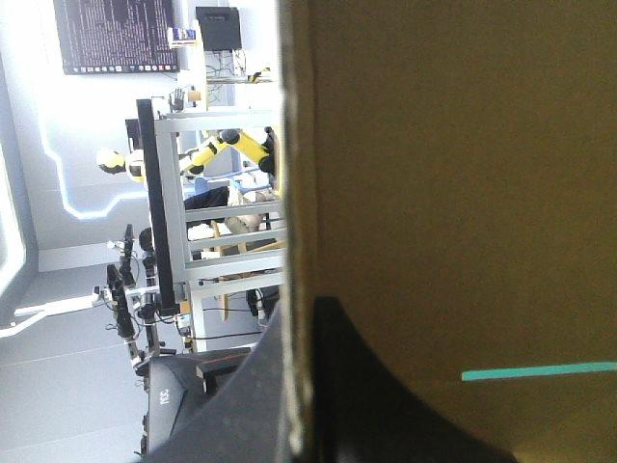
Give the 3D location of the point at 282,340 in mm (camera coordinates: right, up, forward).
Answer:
(-4, -26, 93)

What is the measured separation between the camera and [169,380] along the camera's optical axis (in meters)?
1.338

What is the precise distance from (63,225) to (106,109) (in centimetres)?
105.4

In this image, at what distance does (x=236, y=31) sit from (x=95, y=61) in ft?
4.329

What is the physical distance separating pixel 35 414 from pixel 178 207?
2166 mm

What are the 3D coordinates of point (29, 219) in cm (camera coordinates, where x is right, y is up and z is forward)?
(-227.2, -9.7, 397.7)

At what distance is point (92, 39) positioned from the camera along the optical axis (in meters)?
4.034

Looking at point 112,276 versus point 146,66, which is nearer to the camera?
point 112,276

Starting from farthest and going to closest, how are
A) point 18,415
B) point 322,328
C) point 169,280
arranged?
point 18,415
point 169,280
point 322,328

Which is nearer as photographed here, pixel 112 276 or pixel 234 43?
pixel 112 276

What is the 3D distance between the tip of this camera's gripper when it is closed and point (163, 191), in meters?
1.477

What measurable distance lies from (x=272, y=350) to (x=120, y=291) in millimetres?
1784

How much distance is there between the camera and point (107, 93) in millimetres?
4113

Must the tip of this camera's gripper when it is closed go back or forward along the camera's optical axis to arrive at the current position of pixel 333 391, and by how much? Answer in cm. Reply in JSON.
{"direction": "back", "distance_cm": 4.3}

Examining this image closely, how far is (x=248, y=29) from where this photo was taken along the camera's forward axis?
142.94 inches

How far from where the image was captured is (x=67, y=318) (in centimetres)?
362.1

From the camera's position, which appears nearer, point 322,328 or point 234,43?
point 322,328

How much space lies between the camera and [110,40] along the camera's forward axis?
4.086m

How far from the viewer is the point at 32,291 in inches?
145.88

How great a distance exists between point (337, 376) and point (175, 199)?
1519mm

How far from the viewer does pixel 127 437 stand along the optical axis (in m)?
2.732

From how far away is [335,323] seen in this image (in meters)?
0.100

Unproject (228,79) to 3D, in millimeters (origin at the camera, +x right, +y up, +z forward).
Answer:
(-591, 1001, 3731)

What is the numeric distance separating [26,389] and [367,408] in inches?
142.47

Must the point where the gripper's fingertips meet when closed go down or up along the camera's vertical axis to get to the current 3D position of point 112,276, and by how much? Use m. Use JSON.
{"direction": "down", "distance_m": 0.215}

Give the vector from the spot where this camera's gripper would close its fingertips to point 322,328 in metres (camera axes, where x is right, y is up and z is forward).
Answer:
(0.002, 0.007, -0.021)

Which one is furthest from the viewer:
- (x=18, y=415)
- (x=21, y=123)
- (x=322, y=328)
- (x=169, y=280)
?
(x=21, y=123)
